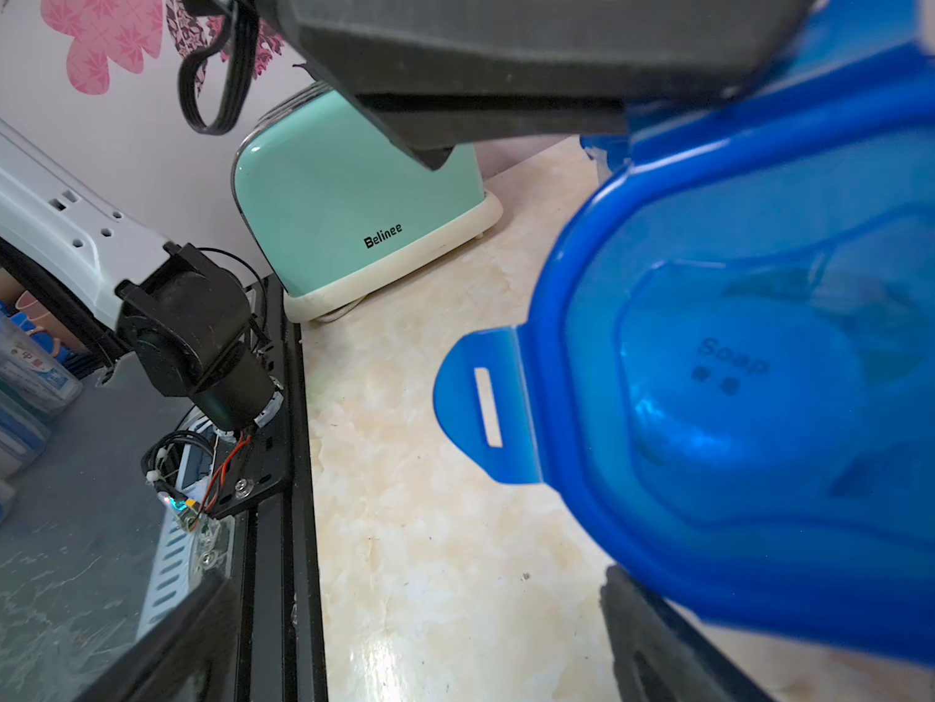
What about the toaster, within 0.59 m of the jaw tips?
yes
